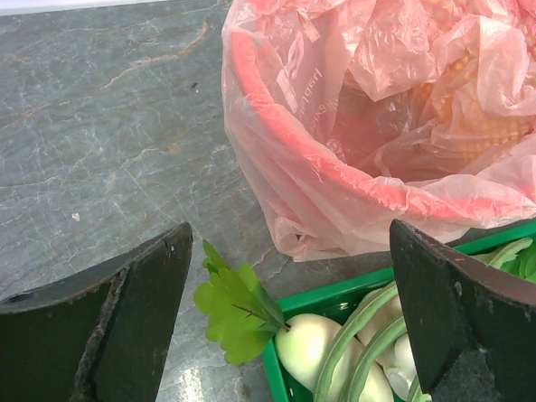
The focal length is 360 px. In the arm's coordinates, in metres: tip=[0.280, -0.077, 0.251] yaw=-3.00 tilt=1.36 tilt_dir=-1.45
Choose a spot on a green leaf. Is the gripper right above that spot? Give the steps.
Green leaf: pixel (246, 318)
Where the gripper would land: (272, 302)
Offset right in the image ≈ -0.020 m
Offset up in the image ≈ -0.016 m
Image right, in the arm's axes = (cos(yaw), sin(yaw)) = (cos(-3.00), sin(-3.00)) = (-0.990, -0.141)
Image up, in the arm's axes = (-sin(yaw), cos(yaw)) = (0.141, -0.990)
Move = offset right · image right + offset up · image up = -0.020 · (-0.990, -0.141) + (-0.016) · (0.141, -0.990) = (0.018, 0.019) m
New position = tip + move = (0.280, -0.077) + (0.018, 0.019) = (0.298, -0.058) m
Length of the move = √(0.018² + 0.019²) = 0.026 m
Lined up (within 0.02 m)? 0.026 ≥ 0.02, so no
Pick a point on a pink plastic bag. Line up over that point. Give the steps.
Pink plastic bag: pixel (407, 94)
Where the gripper would land: (272, 302)
Offset right in the image ≈ 0.124 m
Offset up in the image ≈ 0.186 m
Image right, in the arm's axes = (cos(yaw), sin(yaw)) = (cos(-3.00), sin(-3.00)) = (-0.990, -0.141)
Image up, in the arm's axes = (-sin(yaw), cos(yaw)) = (0.141, -0.990)
Move = offset right · image right + offset up · image up = 0.124 · (-0.990, -0.141) + 0.186 · (0.141, -0.990) = (-0.097, -0.202) m
New position = tip + move = (0.280, -0.077) + (-0.097, -0.202) = (0.183, -0.279) m
Length of the move = √((-0.097)² + (-0.202)²) = 0.224 m
Lined up before moving (within 0.02 m)? 0.224 ≥ 0.02, so no
